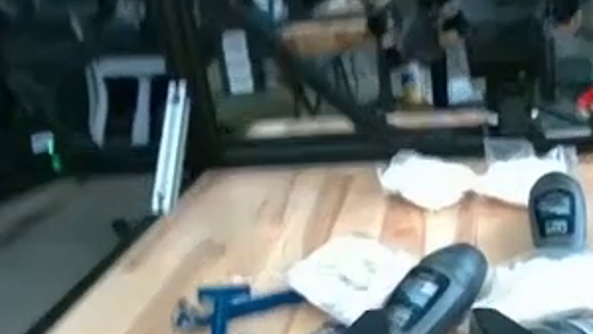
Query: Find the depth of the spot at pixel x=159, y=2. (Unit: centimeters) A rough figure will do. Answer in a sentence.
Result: The camera sees the spot at pixel x=159, y=2 at a depth of 73 centimeters.
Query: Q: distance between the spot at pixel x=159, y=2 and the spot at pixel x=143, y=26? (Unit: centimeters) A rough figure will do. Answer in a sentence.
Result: The distance of the spot at pixel x=159, y=2 from the spot at pixel x=143, y=26 is about 13 centimeters.
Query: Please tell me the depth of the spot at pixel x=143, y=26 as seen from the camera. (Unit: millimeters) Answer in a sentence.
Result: In camera coordinates, the spot at pixel x=143, y=26 has a depth of 848 millimeters.
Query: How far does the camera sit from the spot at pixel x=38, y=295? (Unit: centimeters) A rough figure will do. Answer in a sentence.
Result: The spot at pixel x=38, y=295 sits 61 centimeters from the camera.
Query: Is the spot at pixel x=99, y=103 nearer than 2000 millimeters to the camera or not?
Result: Yes
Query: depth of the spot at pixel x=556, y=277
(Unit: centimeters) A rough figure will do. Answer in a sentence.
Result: The spot at pixel x=556, y=277 lies at roughly 39 centimeters from the camera.
